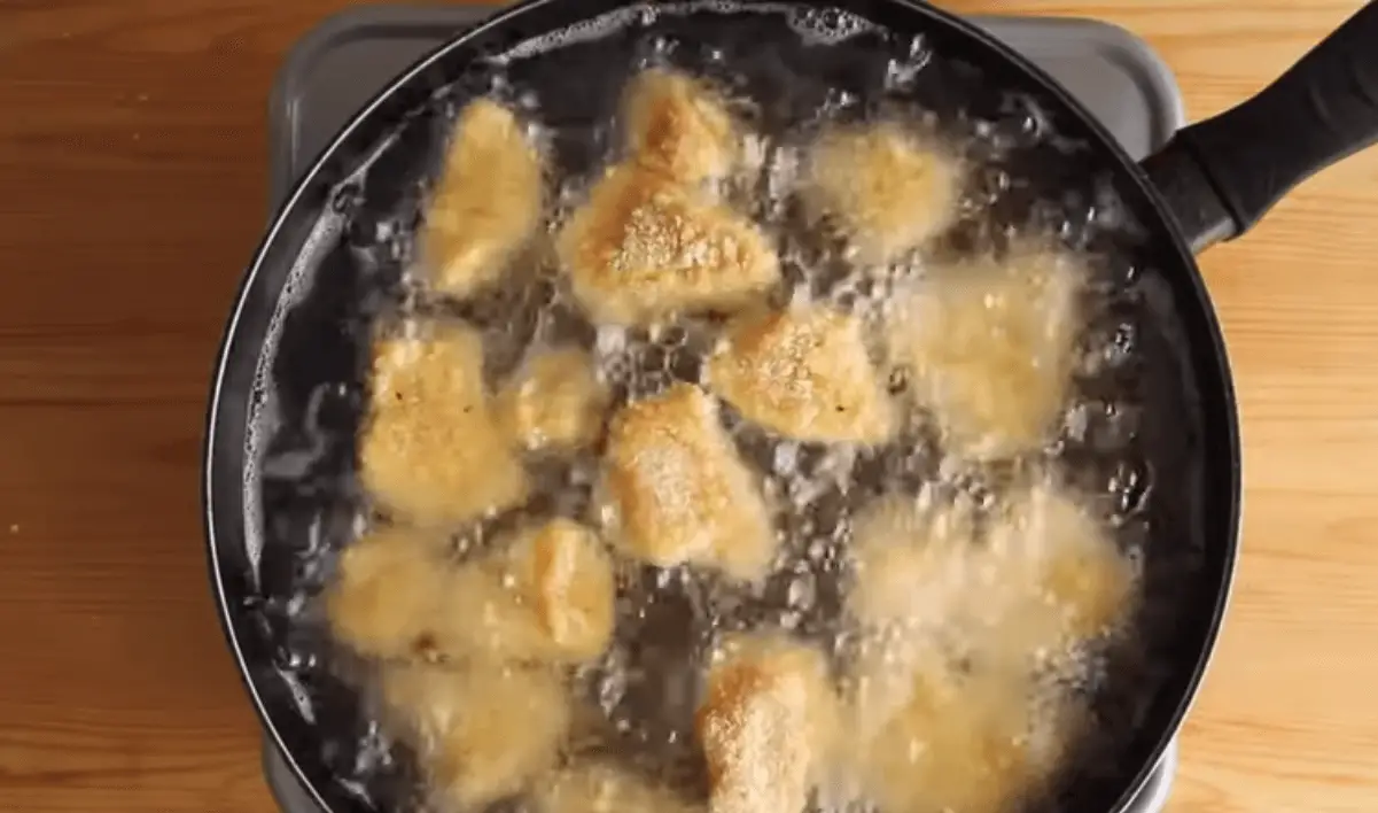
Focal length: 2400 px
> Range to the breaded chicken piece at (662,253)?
60.4 cm
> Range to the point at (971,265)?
61.6 cm
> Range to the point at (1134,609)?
60.9 cm
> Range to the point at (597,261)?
61.1 cm
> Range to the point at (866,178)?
61.5 cm
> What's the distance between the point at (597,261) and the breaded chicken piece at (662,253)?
1.8 cm
